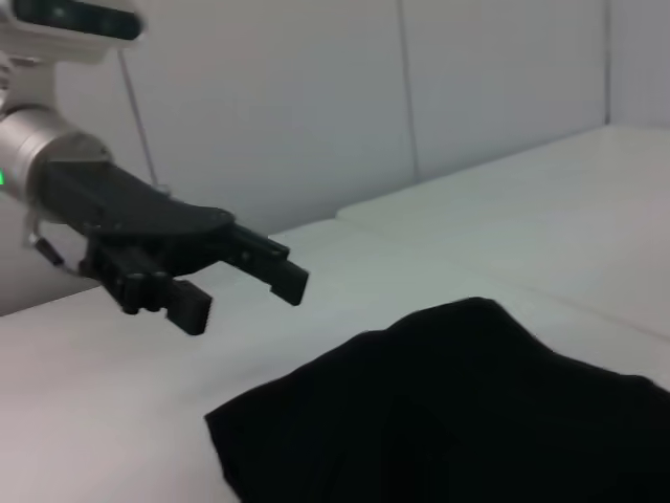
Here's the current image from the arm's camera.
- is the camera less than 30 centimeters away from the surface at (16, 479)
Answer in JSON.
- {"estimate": false}
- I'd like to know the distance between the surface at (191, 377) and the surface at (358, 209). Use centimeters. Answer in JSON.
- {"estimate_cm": 46.6}
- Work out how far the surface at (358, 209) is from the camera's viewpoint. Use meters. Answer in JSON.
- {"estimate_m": 0.949}
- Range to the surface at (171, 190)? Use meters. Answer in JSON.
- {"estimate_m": 0.886}
